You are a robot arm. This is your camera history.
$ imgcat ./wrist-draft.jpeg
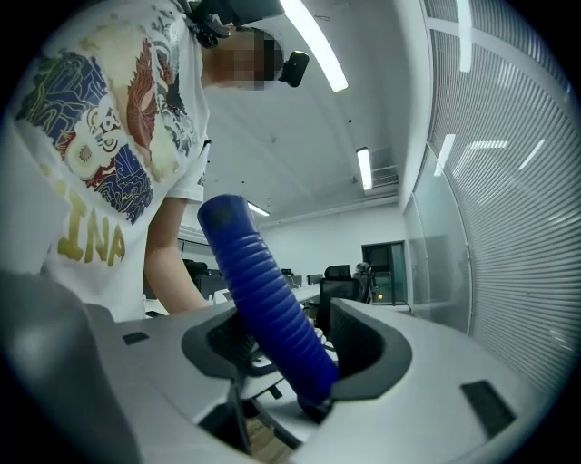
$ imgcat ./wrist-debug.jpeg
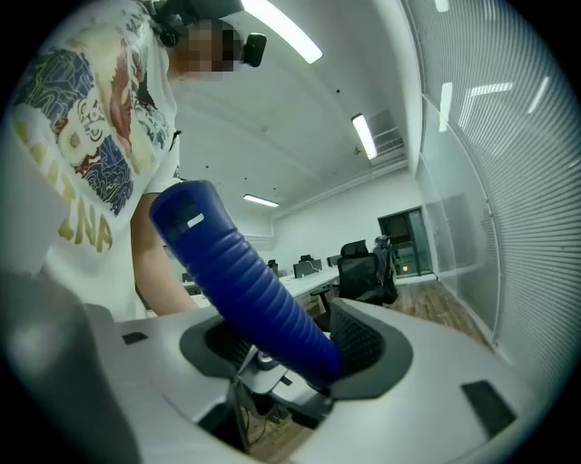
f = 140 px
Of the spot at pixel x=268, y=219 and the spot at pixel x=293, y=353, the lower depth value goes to the spot at pixel x=293, y=353.
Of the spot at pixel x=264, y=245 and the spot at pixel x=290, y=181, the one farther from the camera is the spot at pixel x=264, y=245.
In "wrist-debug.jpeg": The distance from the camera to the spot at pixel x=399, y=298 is 2.25 meters.
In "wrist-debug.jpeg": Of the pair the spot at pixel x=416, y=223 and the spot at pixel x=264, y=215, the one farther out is the spot at pixel x=264, y=215.
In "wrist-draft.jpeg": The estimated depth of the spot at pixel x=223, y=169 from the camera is 2.97 meters.
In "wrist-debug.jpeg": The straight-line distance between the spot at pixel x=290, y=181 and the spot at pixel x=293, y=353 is 4.48 meters.
